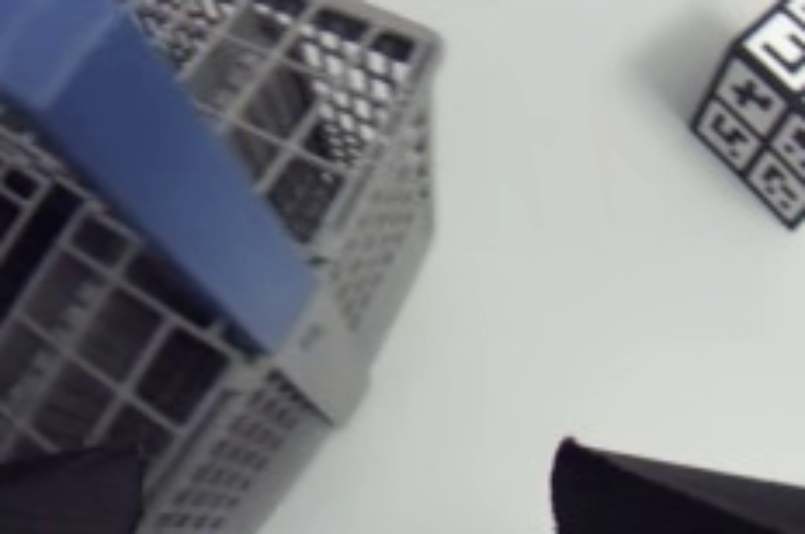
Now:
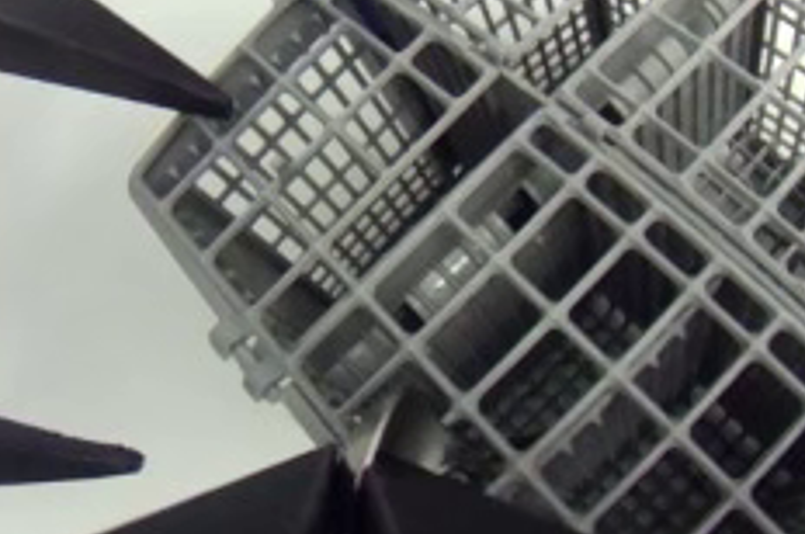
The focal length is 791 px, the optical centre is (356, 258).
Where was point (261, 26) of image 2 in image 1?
out of view
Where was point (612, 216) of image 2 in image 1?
out of view
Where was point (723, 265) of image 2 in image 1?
out of view
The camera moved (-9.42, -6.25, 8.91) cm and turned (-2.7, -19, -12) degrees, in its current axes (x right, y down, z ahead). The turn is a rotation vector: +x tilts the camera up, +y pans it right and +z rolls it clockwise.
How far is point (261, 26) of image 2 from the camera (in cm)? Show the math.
Same point in image 1: out of view, so can't triangulate
Estimated depth ≈ 17.2 cm
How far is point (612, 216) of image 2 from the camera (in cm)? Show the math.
Same point in image 1: out of view, so can't triangulate
Estimated depth ≈ 13.4 cm
